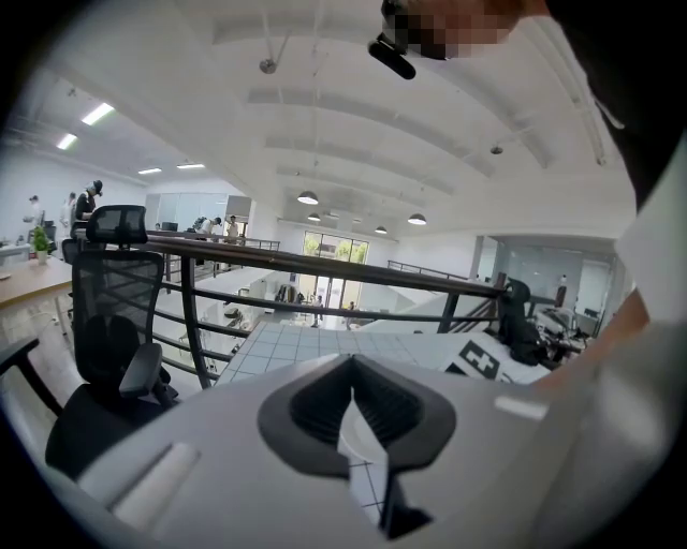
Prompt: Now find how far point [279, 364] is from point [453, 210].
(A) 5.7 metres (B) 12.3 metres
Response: A

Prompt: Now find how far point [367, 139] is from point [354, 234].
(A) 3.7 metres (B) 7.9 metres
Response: A

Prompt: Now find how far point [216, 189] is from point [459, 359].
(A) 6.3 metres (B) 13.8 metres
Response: A

